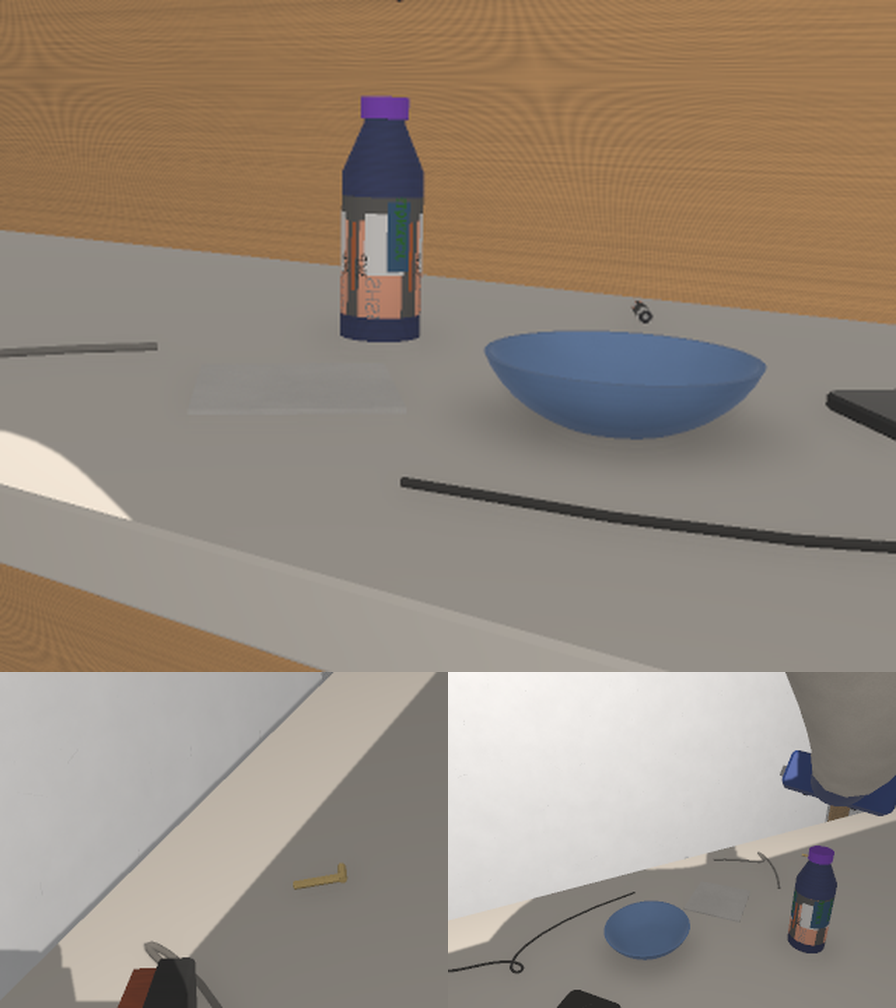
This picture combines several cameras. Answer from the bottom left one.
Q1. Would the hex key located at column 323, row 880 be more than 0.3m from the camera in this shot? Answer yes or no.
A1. Yes

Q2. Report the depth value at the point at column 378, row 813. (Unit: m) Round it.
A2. 0.56m

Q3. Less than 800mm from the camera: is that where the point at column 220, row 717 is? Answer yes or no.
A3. No

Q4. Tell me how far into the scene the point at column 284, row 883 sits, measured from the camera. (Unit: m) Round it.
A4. 0.53m

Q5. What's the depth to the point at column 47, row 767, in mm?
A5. 940mm

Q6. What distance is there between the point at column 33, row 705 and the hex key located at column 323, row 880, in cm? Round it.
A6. 50cm

